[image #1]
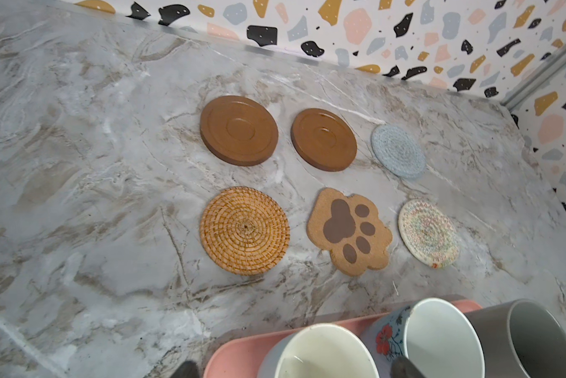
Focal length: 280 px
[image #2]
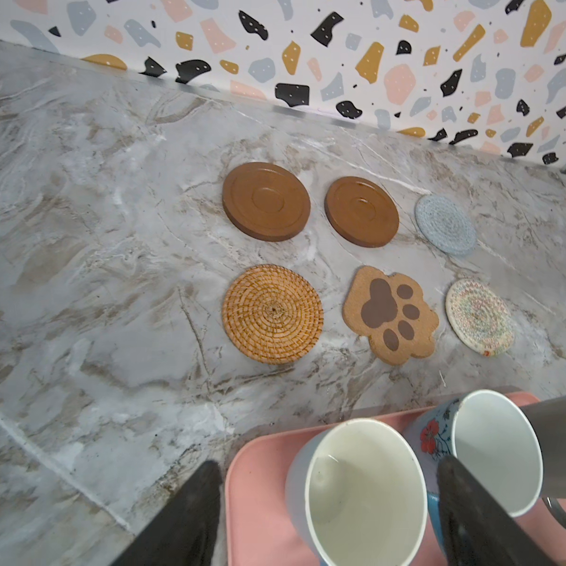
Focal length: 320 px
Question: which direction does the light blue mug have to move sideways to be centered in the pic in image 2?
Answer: left

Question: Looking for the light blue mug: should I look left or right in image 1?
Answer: right

